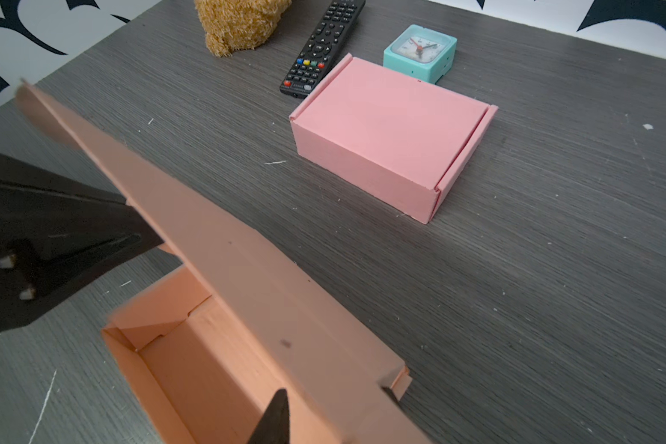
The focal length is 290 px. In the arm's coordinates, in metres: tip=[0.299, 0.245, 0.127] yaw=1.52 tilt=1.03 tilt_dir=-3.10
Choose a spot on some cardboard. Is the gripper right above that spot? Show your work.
Cardboard: pixel (230, 360)
Going straight down, the gripper lands at: (355, 415)
Offset right in the picture ≈ -0.089 m
Offset up in the picture ≈ 0.034 m
Picture right, in the arm's axes = (cos(yaw), sin(yaw)) = (cos(1.52), sin(1.52)) = (0.051, 0.999)
Picture up, in the arm's axes = (-sin(yaw), cos(yaw)) = (-0.999, 0.051)
Move = offset right * picture right + offset up * picture up = -0.089 * (0.051, 0.999) + 0.034 * (-0.999, 0.051) = (-0.039, -0.087) m
Target = tip + move = (0.299, 0.245) + (-0.039, -0.087) = (0.260, 0.158) m
Distance to move = sqrt((-0.039)^2 + (-0.087)^2) = 0.095 m
Lined up (within 0.02 m)? 0.095 >= 0.02, so no
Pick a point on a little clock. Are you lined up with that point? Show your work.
Little clock: pixel (419, 55)
Going straight down, the gripper lands at: (355, 415)
Offset right in the picture ≈ 0.086 m
Offset up in the picture ≈ 0.313 m
Picture right, in the arm's axes = (cos(yaw), sin(yaw)) = (cos(1.52), sin(1.52)) = (0.051, 0.999)
Picture up, in the arm's axes = (-sin(yaw), cos(yaw)) = (-0.999, 0.051)
Move = offset right * picture right + offset up * picture up = 0.086 * (0.051, 0.999) + 0.313 * (-0.999, 0.051) = (-0.308, 0.102) m
Target = tip + move = (0.299, 0.245) + (-0.308, 0.102) = (-0.009, 0.347) m
Distance to move = sqrt((-0.308)^2 + 0.102^2) = 0.324 m
Lined up (within 0.02 m)? 0.324 >= 0.02, so no
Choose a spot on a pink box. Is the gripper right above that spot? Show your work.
Pink box: pixel (382, 126)
Going straight down, the gripper lands at: (355, 415)
Offset right in the picture ≈ 0.036 m
Offset up in the picture ≈ 0.201 m
Picture right, in the arm's axes = (cos(yaw), sin(yaw)) = (cos(1.52), sin(1.52)) = (0.051, 0.999)
Picture up, in the arm's axes = (-sin(yaw), cos(yaw)) = (-0.999, 0.051)
Move = offset right * picture right + offset up * picture up = 0.036 * (0.051, 0.999) + 0.201 * (-0.999, 0.051) = (-0.199, 0.046) m
Target = tip + move = (0.299, 0.245) + (-0.199, 0.046) = (0.100, 0.291) m
Distance to move = sqrt((-0.199)^2 + 0.046^2) = 0.204 m
Lined up (within 0.02 m)? 0.204 >= 0.02, so no
